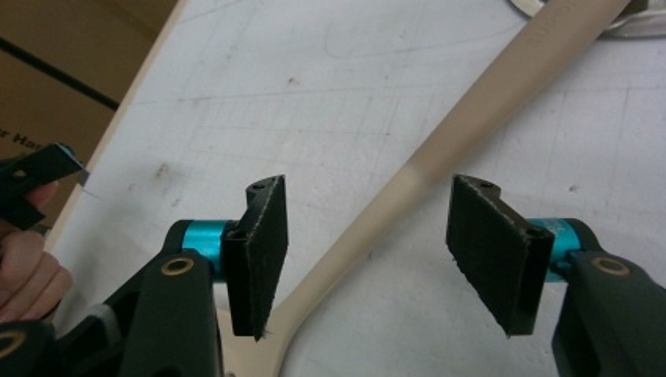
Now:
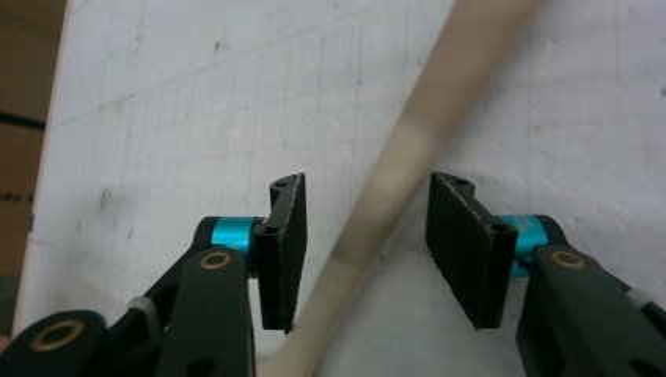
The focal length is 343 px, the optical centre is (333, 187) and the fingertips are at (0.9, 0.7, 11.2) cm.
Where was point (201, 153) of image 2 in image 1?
[255, 154]
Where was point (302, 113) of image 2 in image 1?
[341, 145]
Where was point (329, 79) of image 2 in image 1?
[367, 126]
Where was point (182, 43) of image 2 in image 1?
[264, 70]
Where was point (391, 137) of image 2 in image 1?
[395, 176]
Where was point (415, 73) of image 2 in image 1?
[425, 137]
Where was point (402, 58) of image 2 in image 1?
[421, 126]
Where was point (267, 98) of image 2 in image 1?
[318, 127]
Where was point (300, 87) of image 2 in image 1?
[345, 126]
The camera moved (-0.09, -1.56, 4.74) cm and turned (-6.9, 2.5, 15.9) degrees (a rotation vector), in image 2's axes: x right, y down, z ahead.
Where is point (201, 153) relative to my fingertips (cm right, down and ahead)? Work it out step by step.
Match in image 1: (255, 154)
Lens distortion: small
Without the rotation = (255, 154) rotated by (6.9, -2.5, -15.9) degrees = (226, 137)
Parallax in x = 226 - 201 = 25 px
Pixels from centre = 226 - 333 = -107 px
Depth = (focal length * move right - pixels from centre * move ahead) / parallax = (343 * (-0.09) - (-107) * 4.74) / 25 = (-30.87 - (-507.18)) / 25 = 476.31 / 25 = 19.1 cm
Right of the camera = (x - centre x) * depth / focal length = (201 - 333) * 19.1 / 343 = -7.4 cm
Down from the camera = (y - centre y) * depth / focal length = (153 - 187) * 19.1 / 343 = -1.9 cm
Offset = (right, down, depth) - fingertips = (-7.4, -1.9, 19.1) - (0.9, 0.7, 11.2) = (-8.3, -2.6, 7.9) cm
Would closing now pinch that exact spot? no
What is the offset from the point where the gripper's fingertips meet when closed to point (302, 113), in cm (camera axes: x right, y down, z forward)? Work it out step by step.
Match in image 1: (341, 145)
Lens distortion: small
Without the rotation = (341, 145) rotated by (6.9, -2.5, -15.9) degrees = (308, 104)
Parallax in y = 104 - 113 = -9 px, too small to triangulate
Depth by eye ~ 14.8 cm
Right of the camera = (x - centre x) * depth / focal length = (302 - 333) * 14.8 / 343 = -1.3 cm
Down from the camera = (y - centre y) * depth / focal length = (113 - 187) * 14.8 / 343 = -3.2 cm
Offset = (right, down, depth) - fingertips = (-1.3, -3.2, 14.8) - (0.9, 0.7, 11.2) = (-2.2, -3.9, 3.6) cm
Would closing now pinch that exact spot? no
